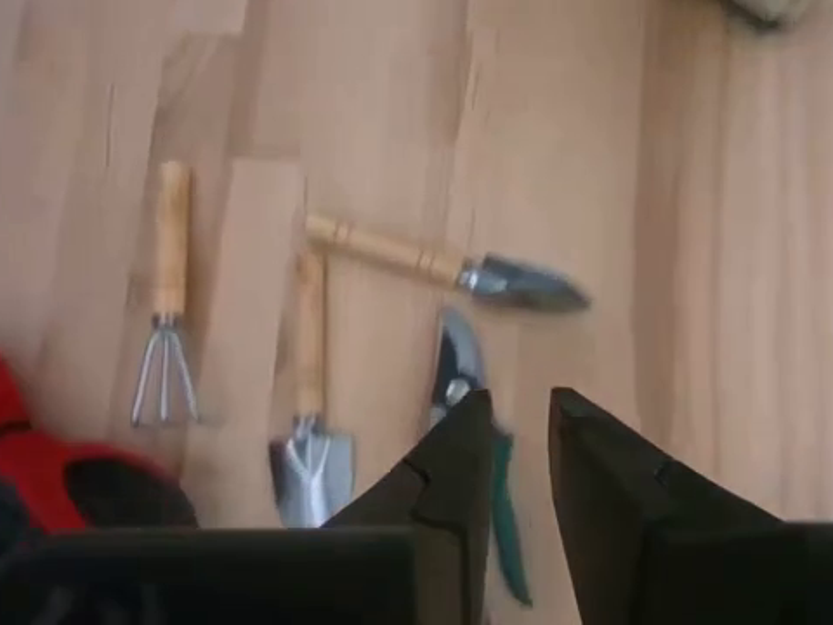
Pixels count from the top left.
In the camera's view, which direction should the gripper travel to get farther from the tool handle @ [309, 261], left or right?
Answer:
Right
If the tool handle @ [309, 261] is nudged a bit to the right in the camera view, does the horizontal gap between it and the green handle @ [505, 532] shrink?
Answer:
Yes
